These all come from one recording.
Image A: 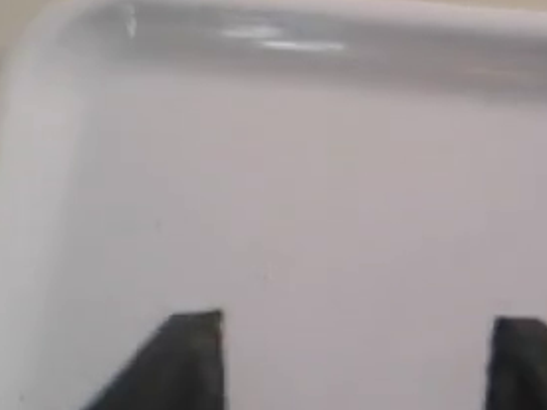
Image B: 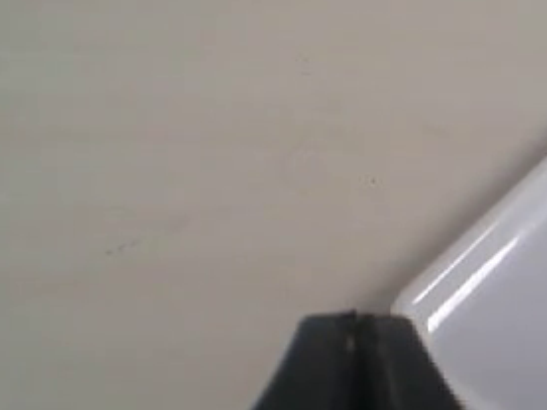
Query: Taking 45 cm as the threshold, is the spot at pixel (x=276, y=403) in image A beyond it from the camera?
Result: No.
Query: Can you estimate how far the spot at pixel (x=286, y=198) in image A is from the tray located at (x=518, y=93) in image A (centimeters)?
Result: 6.0 cm.
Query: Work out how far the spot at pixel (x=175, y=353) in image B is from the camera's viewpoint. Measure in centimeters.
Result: 35.1 cm.
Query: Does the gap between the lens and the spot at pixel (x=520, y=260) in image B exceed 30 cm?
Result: Yes.
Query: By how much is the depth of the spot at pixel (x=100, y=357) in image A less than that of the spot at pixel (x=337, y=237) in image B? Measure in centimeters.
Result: 16.9 cm.
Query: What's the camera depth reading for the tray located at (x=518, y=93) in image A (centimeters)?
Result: 22.4 cm.
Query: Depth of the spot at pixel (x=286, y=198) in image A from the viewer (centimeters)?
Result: 23.0 cm.
